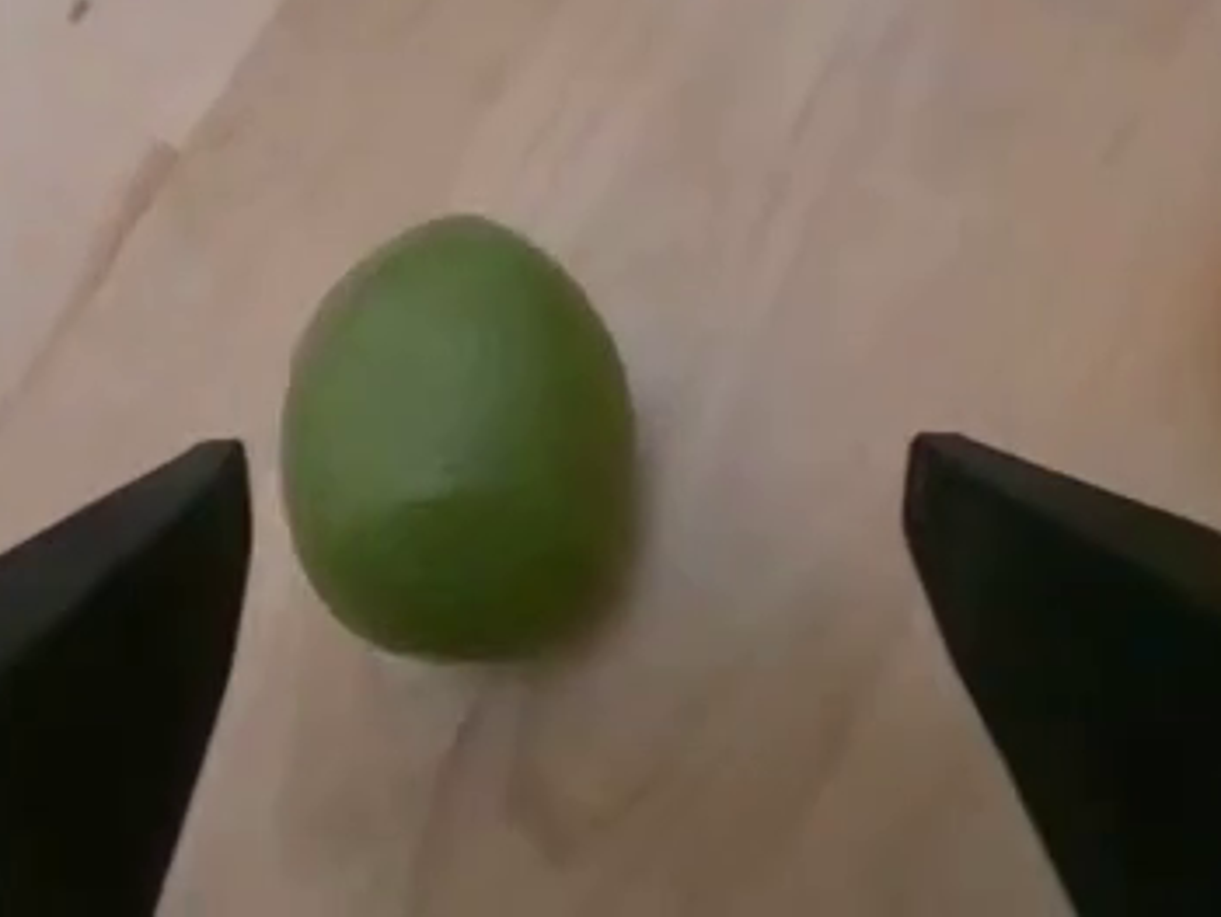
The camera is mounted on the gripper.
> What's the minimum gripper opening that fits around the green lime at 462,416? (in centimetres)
approximately 4.5 cm
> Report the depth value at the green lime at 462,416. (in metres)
approximately 0.138 m
